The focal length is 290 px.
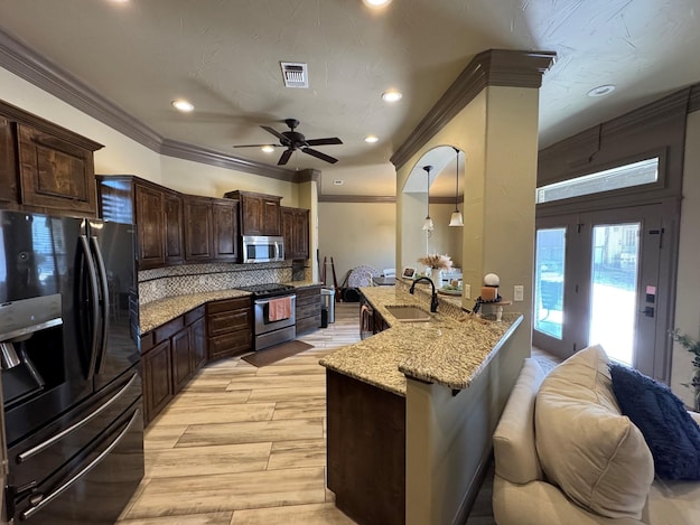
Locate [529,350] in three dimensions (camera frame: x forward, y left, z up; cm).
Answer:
(233, -142, -70)

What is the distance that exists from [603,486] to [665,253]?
2.83 meters

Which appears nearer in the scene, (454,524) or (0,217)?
(0,217)

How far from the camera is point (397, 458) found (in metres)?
1.44

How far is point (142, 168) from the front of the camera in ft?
11.6

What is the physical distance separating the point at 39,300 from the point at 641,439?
252cm

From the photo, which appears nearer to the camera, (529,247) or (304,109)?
(529,247)

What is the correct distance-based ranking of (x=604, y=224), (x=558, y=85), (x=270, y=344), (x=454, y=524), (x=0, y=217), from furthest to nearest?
(x=270, y=344), (x=604, y=224), (x=558, y=85), (x=454, y=524), (x=0, y=217)

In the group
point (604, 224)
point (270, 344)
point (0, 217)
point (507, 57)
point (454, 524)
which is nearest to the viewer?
point (0, 217)

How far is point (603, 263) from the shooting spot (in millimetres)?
3603

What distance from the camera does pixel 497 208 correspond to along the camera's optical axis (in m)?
2.19

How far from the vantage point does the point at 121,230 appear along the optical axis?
5.89 ft

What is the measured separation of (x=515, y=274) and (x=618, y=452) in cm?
131

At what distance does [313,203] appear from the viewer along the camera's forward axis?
5.60 m

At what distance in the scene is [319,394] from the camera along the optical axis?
313cm

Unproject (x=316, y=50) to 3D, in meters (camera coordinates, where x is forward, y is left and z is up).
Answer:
(2.05, 0.24, 1.49)

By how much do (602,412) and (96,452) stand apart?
2441 mm

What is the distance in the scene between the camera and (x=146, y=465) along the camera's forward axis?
2.14 m

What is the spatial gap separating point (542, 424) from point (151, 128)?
451 centimetres

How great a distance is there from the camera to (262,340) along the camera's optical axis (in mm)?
4386

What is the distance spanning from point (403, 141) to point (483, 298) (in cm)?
255

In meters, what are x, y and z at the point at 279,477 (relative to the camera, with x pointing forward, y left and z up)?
(2.03, 0.49, -1.49)

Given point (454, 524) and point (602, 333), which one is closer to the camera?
point (454, 524)
